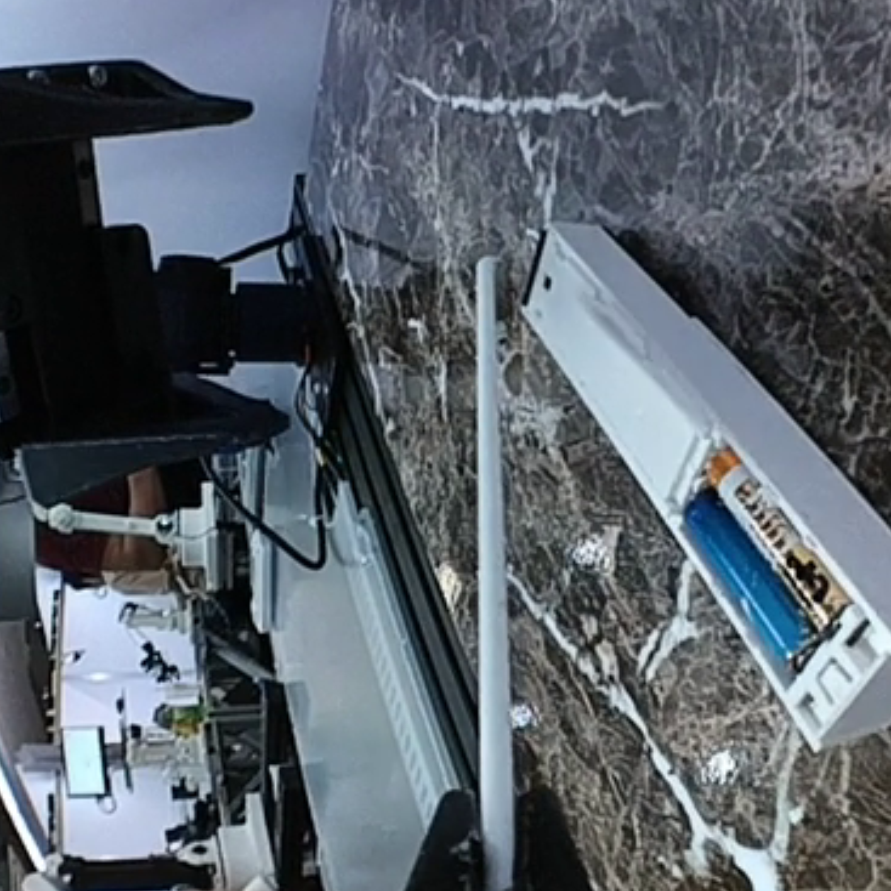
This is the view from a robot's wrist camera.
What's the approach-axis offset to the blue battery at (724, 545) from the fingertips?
About 65 mm, forward only.
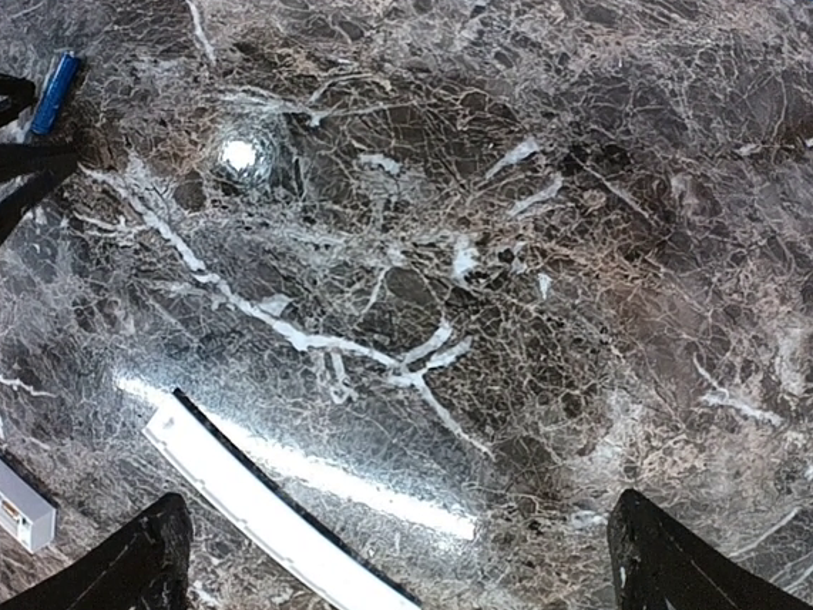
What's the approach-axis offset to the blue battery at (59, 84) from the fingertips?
About 147 mm, forward only.
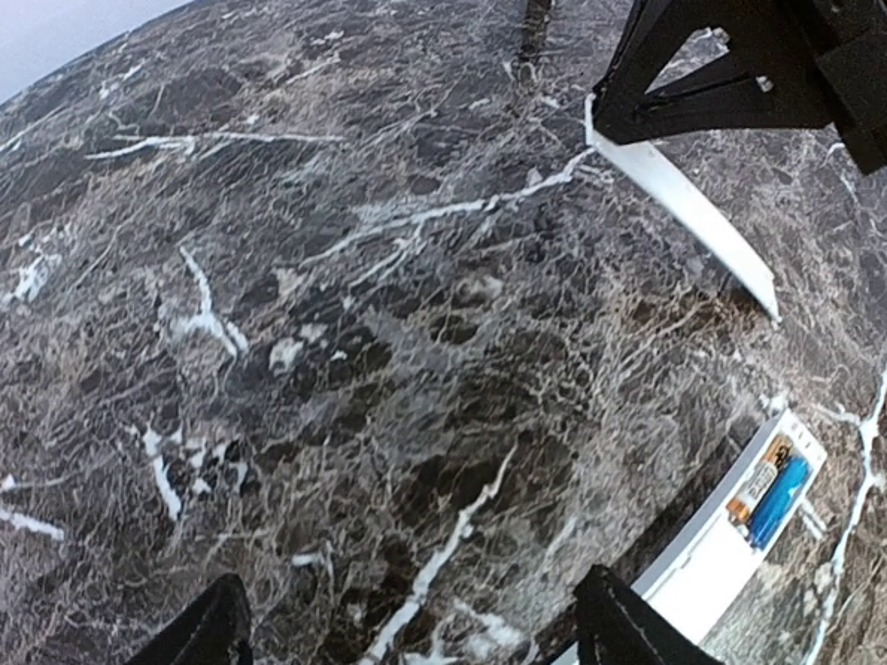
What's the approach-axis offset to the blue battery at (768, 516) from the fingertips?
About 45 mm, forward only.
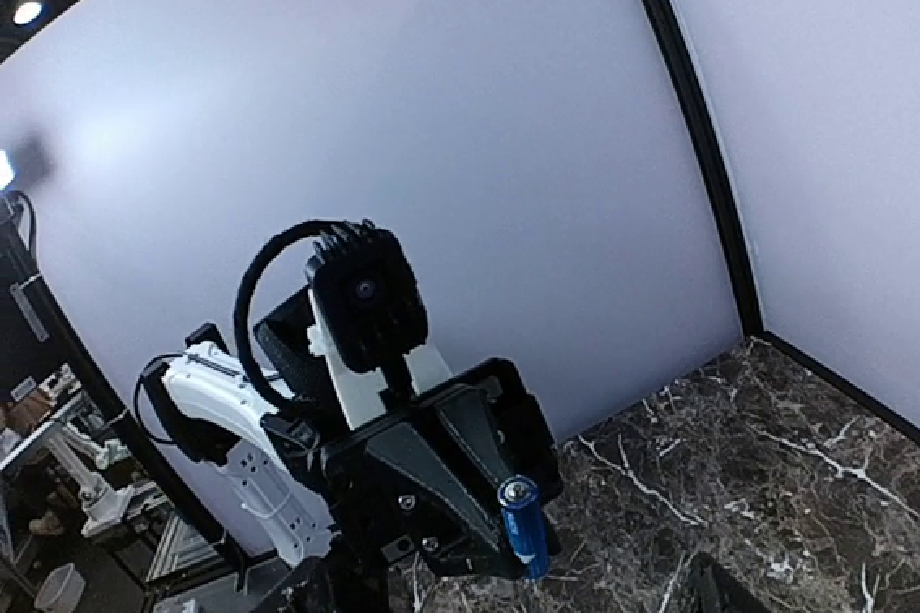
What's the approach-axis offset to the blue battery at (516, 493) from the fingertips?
About 46 mm, forward only.
